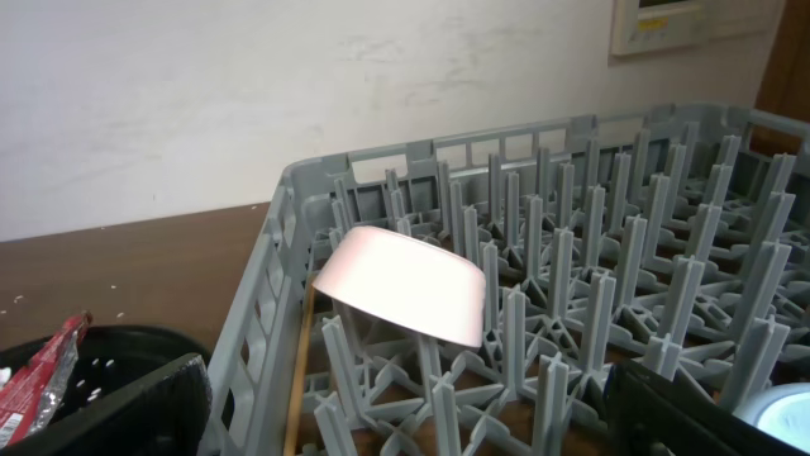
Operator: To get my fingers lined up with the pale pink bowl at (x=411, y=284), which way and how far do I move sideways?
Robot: Measured left/right from the fingertips, the pale pink bowl sits 0.5 centimeters to the right.
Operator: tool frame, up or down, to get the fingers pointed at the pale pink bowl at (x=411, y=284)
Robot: In the tool frame, the vertical direction toward the pale pink bowl at (x=411, y=284) is down.
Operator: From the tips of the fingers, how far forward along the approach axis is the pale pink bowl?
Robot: Moving straight along its axis, the tool tip reaches the level of the pale pink bowl after 12.8 centimeters.
